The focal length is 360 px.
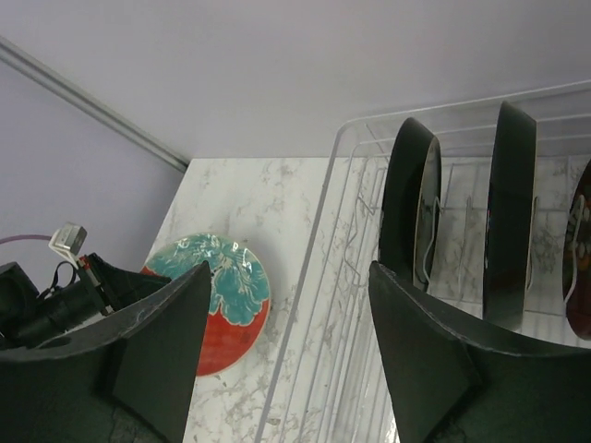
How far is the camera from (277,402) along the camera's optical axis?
48.7 cm

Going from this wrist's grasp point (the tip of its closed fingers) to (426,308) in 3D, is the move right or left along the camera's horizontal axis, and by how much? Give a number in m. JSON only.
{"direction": "right", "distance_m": 0.037}

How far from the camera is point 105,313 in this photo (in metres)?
0.495

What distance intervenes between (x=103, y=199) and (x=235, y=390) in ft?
1.682

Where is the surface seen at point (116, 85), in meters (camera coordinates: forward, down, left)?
(0.634, -0.242, 0.313)

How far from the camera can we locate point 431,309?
0.311 feet

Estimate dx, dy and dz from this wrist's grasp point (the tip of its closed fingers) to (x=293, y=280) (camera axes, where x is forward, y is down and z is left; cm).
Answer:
(40.5, 6.8, -0.1)

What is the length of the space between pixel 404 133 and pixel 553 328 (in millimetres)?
243

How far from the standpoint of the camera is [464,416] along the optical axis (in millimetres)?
68

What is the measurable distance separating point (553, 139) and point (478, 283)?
0.561ft

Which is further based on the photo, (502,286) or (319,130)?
(319,130)

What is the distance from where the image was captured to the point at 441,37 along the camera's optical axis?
316 mm

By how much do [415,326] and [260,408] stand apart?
1.550ft

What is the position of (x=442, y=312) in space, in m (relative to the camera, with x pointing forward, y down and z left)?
(0.093, 0.023, -0.038)

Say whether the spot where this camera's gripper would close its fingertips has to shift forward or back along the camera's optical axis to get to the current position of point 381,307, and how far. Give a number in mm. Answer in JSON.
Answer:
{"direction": "back", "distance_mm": 22}

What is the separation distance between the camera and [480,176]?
448 millimetres

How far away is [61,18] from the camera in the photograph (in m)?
0.492

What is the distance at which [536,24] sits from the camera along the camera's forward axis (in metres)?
0.277

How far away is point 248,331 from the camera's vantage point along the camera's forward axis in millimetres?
513

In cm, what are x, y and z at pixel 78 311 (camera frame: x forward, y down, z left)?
(49.3, 12.3, 29.6)

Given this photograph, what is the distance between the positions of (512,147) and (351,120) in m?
0.248

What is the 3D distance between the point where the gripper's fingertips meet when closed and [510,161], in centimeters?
17.3

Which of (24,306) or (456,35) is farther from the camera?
(24,306)

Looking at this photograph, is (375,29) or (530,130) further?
(375,29)

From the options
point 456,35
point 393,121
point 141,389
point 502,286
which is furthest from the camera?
point 393,121

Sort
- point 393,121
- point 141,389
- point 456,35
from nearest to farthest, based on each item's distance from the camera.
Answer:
point 141,389, point 456,35, point 393,121

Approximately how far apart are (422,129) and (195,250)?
1.295 feet
